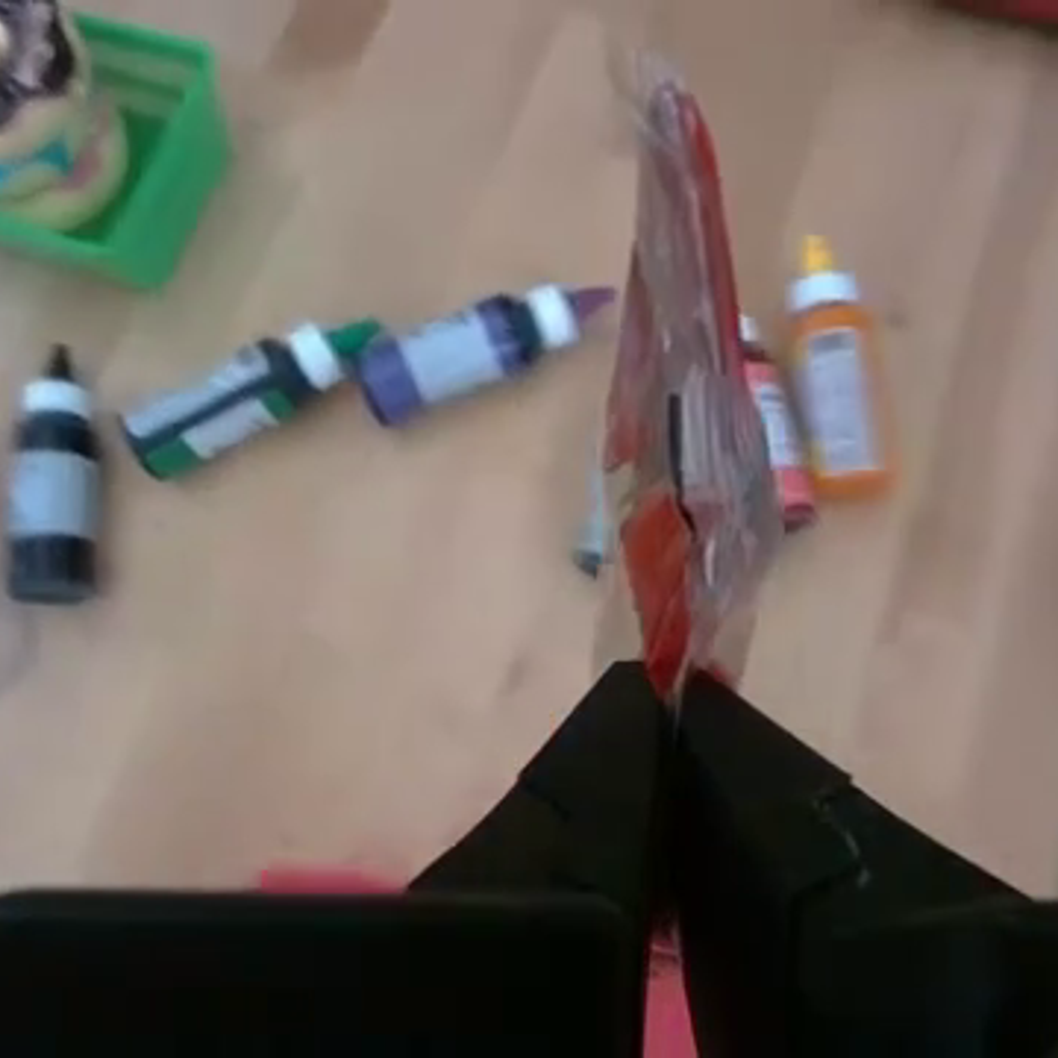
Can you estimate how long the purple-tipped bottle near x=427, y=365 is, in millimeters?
About 121 millimeters.

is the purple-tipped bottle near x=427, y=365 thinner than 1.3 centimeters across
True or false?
False.

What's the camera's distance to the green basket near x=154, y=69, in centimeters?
About 45.0 centimeters.

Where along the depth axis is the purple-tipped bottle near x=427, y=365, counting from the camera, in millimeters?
About 409 millimeters.

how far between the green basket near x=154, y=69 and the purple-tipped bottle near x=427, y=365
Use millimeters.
About 207 millimeters.

